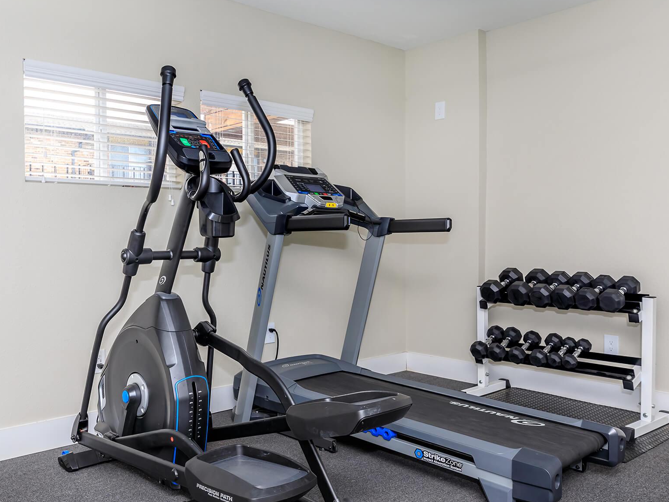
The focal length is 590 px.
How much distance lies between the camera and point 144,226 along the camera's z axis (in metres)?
3.26

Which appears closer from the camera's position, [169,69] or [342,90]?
[169,69]

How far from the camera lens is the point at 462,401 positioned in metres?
3.11

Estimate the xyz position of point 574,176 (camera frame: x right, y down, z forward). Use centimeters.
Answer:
(155, -48, 396)

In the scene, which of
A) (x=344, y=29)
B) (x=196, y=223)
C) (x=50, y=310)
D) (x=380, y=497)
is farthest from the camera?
(x=344, y=29)

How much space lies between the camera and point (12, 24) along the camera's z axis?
2.85m

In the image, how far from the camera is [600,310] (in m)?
3.43

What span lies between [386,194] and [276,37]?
1424mm

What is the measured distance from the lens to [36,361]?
289 cm

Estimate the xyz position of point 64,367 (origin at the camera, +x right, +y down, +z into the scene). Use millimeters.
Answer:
(-1407, 604, 2991)

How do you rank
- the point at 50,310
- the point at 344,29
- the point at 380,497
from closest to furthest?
the point at 380,497 < the point at 50,310 < the point at 344,29

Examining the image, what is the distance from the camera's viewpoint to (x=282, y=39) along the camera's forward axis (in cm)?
399

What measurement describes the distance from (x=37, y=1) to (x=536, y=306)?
126 inches

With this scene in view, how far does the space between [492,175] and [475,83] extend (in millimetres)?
661

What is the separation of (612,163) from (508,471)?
2.30 metres

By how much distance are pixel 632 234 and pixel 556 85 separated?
3.64 feet

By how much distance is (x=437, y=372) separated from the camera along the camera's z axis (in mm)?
4529

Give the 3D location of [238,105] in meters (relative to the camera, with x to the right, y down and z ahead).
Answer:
(-0.61, -0.91, 3.75)

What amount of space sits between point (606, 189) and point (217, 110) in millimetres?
2475

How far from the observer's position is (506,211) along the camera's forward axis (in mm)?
4318

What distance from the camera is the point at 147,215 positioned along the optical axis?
3.19m

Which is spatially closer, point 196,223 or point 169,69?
point 169,69

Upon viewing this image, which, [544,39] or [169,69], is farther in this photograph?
[544,39]
